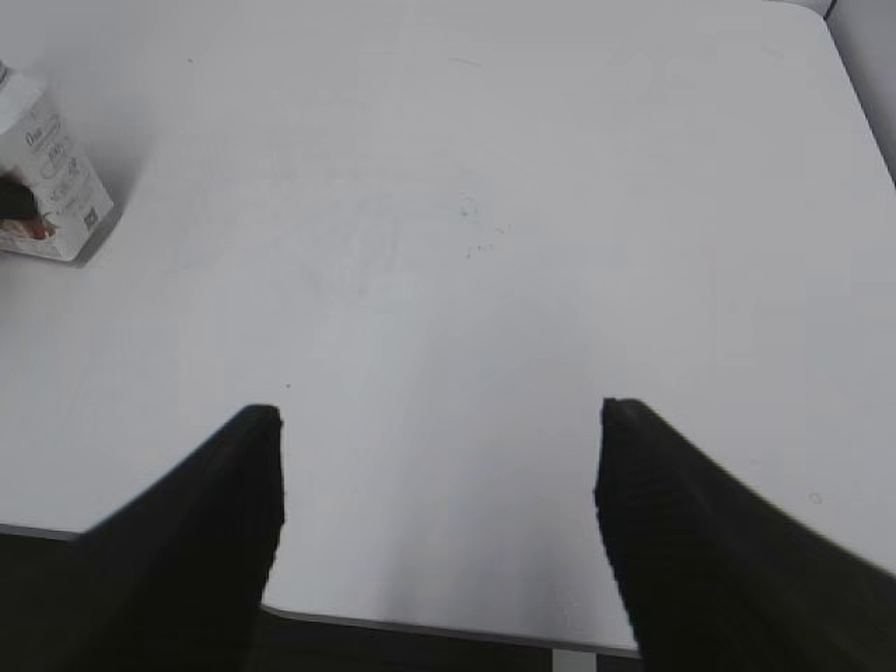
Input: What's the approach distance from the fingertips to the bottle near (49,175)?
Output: 302 mm
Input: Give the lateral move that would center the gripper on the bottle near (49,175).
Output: left: 222 mm
